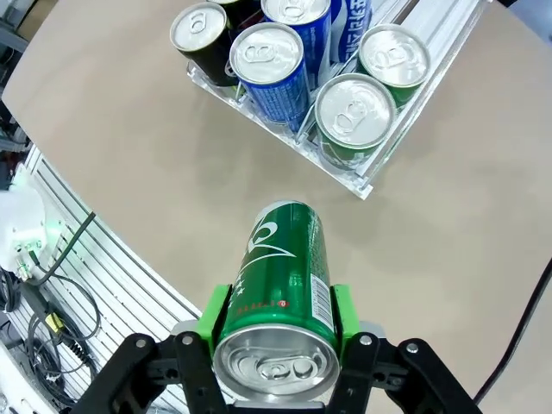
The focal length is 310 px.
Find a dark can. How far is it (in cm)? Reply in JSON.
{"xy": [200, 34], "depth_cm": 22.1}
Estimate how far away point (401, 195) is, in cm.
31.7
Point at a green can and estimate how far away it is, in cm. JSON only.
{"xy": [274, 351], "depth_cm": 9.9}
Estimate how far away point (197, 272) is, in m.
0.355
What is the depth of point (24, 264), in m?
0.501
